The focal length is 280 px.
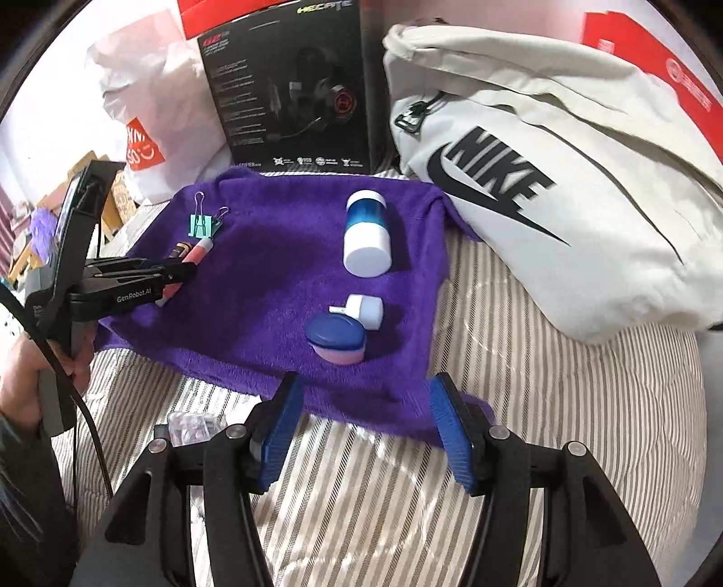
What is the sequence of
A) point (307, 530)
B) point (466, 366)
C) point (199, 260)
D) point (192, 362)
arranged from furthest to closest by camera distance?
point (199, 260), point (466, 366), point (192, 362), point (307, 530)

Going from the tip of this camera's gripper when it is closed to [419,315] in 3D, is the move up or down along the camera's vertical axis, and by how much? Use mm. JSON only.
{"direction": "up", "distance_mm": 31}

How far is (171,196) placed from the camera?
334mm

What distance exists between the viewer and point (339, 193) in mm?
258

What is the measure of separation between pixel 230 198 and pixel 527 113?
31.6cm

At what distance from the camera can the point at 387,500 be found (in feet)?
0.450

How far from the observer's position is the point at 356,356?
0.553 ft

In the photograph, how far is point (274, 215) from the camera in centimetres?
27.5

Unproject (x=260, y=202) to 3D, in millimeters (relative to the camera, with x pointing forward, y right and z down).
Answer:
(281, -121, -118)

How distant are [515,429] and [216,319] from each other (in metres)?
0.243

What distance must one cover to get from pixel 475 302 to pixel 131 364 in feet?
1.055

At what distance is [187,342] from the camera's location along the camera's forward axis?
19.9 centimetres

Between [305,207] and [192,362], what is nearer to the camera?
[192,362]

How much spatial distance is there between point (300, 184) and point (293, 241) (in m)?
0.065

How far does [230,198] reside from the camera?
286 mm

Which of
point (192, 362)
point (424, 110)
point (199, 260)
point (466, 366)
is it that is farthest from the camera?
point (199, 260)

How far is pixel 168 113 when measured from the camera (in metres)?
0.217

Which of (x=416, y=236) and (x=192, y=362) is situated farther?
(x=416, y=236)

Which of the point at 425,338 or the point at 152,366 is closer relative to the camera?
the point at 425,338

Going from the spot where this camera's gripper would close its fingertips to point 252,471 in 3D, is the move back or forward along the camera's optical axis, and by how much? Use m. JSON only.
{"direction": "back", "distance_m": 0.066}

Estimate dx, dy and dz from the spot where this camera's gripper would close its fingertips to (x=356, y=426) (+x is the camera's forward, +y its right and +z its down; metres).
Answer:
(0.035, -0.008, 0.039)

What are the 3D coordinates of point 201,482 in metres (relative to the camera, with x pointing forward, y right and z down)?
(0.061, -0.050, 0.053)

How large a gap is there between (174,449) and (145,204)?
496 millimetres

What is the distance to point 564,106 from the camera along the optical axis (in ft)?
0.399

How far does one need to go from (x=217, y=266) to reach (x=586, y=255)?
0.306m

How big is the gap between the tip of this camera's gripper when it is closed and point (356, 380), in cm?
4.9

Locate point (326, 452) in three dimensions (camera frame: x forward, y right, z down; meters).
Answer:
(0.156, -0.026, 0.090)
